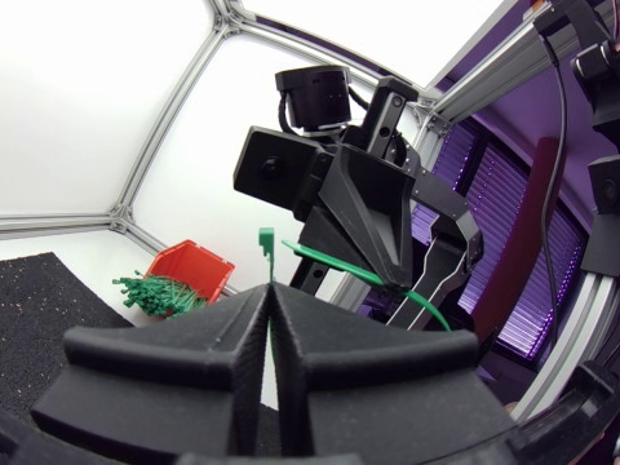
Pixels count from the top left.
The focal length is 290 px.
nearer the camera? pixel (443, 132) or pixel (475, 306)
pixel (443, 132)
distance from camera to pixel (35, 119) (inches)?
13.6 inches
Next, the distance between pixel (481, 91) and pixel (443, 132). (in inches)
9.4 inches
